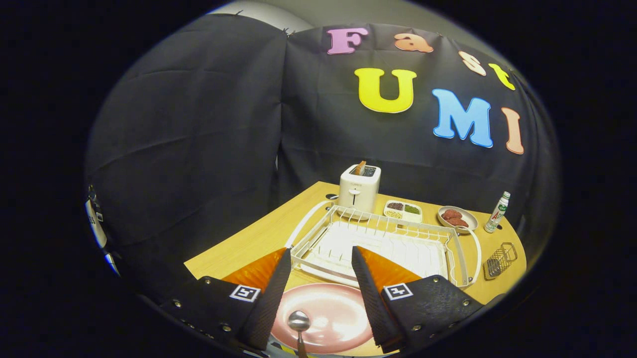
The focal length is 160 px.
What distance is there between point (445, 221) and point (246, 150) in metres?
1.007

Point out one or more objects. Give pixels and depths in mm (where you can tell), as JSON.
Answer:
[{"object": "small wire basket", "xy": [500, 259]}, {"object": "small bottle", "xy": [497, 212]}, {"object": "wooden table", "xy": [239, 248], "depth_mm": 371}, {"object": "white wire dish rack", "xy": [383, 243]}, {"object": "pink plate", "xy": [328, 315]}, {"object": "metal spoon", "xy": [299, 323]}]

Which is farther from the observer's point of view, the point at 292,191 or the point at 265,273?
the point at 292,191

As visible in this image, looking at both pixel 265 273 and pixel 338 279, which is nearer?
pixel 265 273

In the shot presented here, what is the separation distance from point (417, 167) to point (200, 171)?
1046 mm

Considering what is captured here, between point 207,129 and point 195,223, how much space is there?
51.2 centimetres

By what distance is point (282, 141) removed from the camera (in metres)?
1.004

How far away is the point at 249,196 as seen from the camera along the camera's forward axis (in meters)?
0.878

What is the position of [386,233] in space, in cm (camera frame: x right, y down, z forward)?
(20.2, 17.5, 47.0)

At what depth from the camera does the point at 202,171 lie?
596mm

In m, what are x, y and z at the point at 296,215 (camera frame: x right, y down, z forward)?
(-0.100, 0.126, 0.592)

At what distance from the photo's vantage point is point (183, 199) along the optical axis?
53.0 centimetres

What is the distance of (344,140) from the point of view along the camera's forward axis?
2.774 feet

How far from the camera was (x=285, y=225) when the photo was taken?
51.9 cm

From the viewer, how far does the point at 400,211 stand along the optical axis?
1.997 feet

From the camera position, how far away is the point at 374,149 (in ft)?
2.611

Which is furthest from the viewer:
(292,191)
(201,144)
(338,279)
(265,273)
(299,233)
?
(292,191)

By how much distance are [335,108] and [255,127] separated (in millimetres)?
456
